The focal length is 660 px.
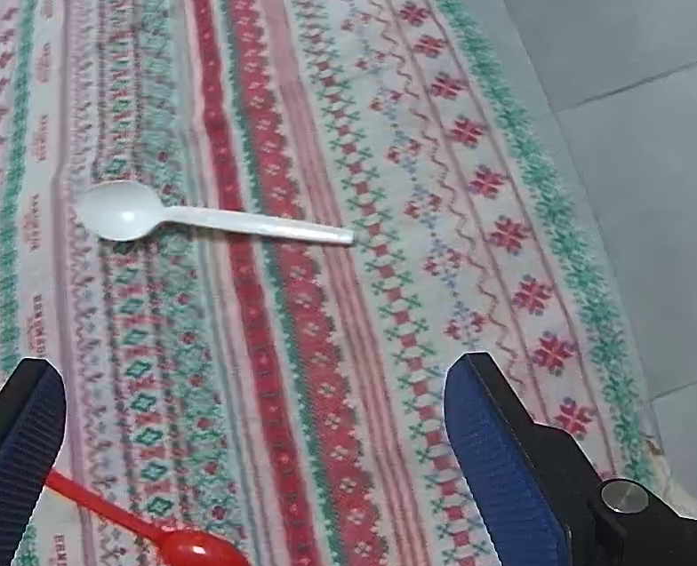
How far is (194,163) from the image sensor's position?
35.0 cm

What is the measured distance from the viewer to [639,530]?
0.208ft

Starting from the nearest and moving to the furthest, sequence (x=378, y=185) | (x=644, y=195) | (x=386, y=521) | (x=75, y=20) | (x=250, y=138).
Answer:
(x=386, y=521) → (x=378, y=185) → (x=250, y=138) → (x=75, y=20) → (x=644, y=195)

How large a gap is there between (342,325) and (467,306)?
56 millimetres

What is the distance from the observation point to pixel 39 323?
0.353 m

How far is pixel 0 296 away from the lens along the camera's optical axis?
370 millimetres

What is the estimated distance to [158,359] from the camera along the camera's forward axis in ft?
1.054

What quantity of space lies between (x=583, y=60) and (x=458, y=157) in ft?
1.398

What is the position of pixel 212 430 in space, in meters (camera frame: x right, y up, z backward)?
(-0.062, -0.070, -0.301)

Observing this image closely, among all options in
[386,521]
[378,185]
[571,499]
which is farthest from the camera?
[378,185]

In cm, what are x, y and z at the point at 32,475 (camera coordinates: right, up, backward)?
(-4.0, -2.7, -7.7)

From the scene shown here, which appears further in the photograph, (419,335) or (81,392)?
(81,392)

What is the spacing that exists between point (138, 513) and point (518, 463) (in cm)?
27.0

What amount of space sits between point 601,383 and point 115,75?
34.4cm

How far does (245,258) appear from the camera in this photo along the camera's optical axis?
0.323 meters

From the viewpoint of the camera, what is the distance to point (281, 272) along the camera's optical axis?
314 millimetres

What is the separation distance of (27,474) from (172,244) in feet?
0.894

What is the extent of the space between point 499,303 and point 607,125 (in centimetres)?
41.8

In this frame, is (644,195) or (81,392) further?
(644,195)

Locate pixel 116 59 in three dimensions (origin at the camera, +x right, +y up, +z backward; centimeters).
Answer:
(-15.5, 14.9, -40.6)

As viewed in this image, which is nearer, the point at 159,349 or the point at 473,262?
the point at 473,262

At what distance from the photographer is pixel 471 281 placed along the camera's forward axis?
0.923 ft

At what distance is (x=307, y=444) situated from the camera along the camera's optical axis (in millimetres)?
285
